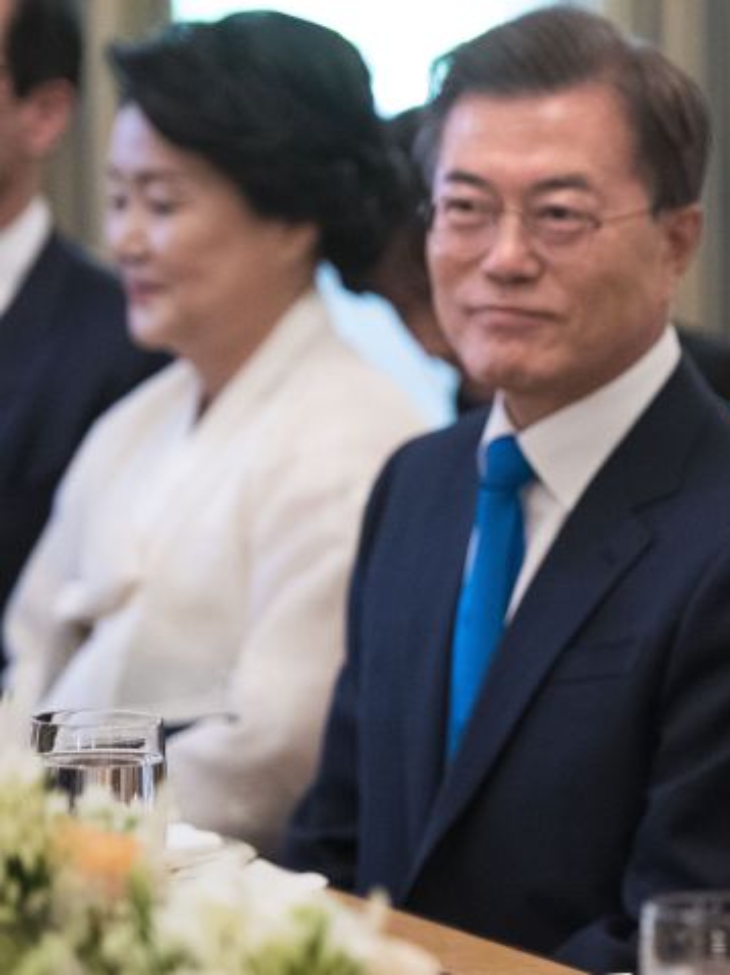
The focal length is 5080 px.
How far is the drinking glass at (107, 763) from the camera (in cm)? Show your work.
Endpoints: (33, 747), (164, 747)
Physical size ≈ 10.2 cm
Size in pixels = 164 - 33 = 131 px
Distance from the camera = focal length * physical size / size in pixels = 5080 * 10.2 / 131 = 395.5 cm
